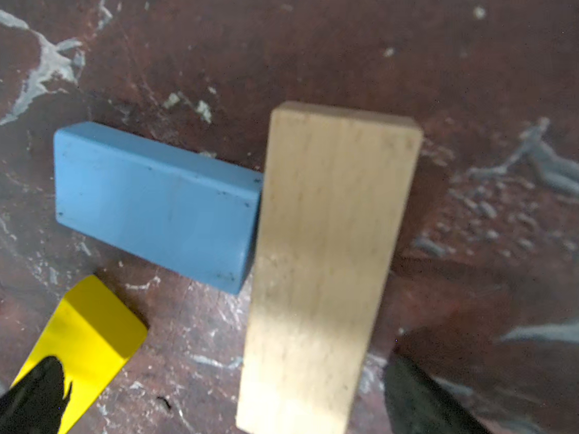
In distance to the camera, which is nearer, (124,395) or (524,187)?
(524,187)

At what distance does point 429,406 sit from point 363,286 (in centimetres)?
2.8

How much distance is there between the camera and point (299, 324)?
92mm

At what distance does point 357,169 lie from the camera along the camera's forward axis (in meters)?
0.07

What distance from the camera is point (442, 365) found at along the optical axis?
10.5cm

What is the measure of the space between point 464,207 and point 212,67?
68 millimetres

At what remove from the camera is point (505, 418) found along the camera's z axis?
107 mm

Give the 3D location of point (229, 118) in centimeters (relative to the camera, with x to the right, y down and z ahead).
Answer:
(-1.6, -2.5, 9.0)

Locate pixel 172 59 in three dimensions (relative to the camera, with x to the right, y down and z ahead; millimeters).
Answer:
(-31, -40, 86)

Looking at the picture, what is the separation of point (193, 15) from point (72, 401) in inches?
5.18

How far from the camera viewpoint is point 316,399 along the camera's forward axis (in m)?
0.10

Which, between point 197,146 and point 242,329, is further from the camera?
point 242,329

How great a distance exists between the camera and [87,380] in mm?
117

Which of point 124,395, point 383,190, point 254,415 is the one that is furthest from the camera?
point 124,395

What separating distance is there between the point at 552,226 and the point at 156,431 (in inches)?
5.85

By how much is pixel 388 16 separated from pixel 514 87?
2.8cm

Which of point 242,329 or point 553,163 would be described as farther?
point 242,329

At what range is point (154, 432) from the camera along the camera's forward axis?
0.14 meters

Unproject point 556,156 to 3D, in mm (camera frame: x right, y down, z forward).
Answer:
(53, -12, 81)

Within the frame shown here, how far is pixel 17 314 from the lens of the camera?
140 millimetres

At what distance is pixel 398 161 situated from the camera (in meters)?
0.07

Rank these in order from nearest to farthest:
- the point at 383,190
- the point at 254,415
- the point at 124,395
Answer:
the point at 383,190
the point at 254,415
the point at 124,395

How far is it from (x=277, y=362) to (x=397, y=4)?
8.5cm
